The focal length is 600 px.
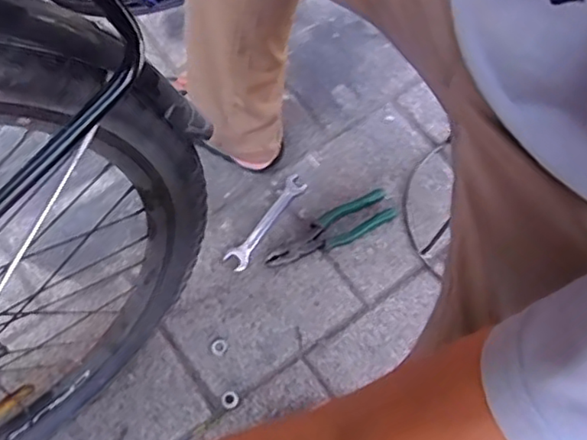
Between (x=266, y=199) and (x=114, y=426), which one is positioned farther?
(x=266, y=199)

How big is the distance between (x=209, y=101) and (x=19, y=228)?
353 millimetres

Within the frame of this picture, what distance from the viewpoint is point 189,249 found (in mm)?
663

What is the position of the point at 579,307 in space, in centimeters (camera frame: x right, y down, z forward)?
(10.5, 3.2, 22.8)

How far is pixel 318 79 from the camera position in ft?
3.259

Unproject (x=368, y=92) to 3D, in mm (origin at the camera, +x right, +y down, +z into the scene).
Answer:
(119, -206, 986)

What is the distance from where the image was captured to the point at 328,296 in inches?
33.91

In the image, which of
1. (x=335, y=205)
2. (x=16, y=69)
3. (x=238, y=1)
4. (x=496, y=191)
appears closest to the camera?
(x=16, y=69)

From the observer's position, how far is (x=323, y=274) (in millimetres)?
874

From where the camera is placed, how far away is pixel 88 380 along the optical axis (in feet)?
2.464

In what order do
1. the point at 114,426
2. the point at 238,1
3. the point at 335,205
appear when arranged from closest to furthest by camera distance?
the point at 238,1, the point at 114,426, the point at 335,205

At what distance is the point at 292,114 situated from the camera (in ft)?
3.186

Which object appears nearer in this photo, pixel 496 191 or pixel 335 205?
pixel 496 191

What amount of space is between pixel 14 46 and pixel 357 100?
0.692 meters

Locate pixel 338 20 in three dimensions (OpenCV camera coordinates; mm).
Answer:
(74, -335, 1021)

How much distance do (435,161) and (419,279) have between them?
20.1 centimetres

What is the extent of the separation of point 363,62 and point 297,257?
0.357 meters

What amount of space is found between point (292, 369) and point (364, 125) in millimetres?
399

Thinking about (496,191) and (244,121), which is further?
(244,121)

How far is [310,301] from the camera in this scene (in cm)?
85.6

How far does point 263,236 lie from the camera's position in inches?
34.81

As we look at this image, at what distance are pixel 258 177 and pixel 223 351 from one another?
0.269 meters

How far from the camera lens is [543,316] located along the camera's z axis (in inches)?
9.33
